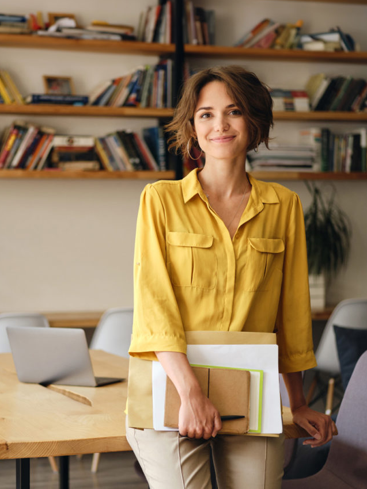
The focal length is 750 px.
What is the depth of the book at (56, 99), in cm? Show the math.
Endpoints: (25, 98), (88, 100)
Actual span ≈ 35.1 cm
Span in the image = √((88 − 25)² + (100 − 98)²) = 63 px
Depth = focal length × actual span / span in the image = 750 × 35.1 / 63 = 417.9 cm
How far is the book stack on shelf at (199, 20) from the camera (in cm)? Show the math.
Endpoints: (192, 1), (192, 44)
Actual span ≈ 25.2 cm
Span in the image = 44 − 1 = 43 px
Depth = focal length × actual span / span in the image = 750 × 25.2 / 43 = 439.5 cm
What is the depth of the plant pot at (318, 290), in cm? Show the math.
Endpoints: (317, 274), (316, 312)
Actual span ≈ 23.1 cm
Span in the image = √((317 − 316)² + (312 − 274)²) = 38 px
Depth = focal length × actual span / span in the image = 750 × 23.1 / 38 = 455.9 cm
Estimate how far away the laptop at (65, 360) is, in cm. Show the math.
Endpoints: (17, 376), (122, 379)
Actual span ≈ 32.6 cm
Span in the image = √((122 − 17)² + (379 − 376)²) = 105 px
Depth = focal length × actual span / span in the image = 750 × 32.6 / 105 = 232.9 cm
